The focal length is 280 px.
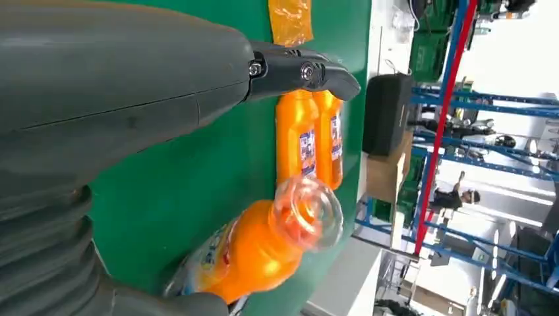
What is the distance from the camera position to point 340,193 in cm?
79.3

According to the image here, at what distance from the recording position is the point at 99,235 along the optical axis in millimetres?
273

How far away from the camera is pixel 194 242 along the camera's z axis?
0.382 m
